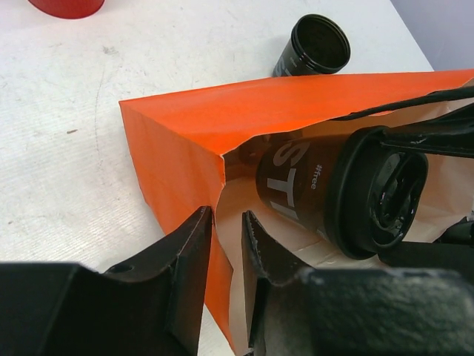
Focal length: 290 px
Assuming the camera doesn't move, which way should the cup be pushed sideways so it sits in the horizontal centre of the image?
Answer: left
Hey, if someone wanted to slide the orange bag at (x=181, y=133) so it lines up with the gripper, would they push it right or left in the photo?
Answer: right
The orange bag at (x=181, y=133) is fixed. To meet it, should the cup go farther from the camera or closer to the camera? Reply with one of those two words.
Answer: closer
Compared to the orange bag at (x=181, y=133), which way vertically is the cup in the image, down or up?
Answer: up
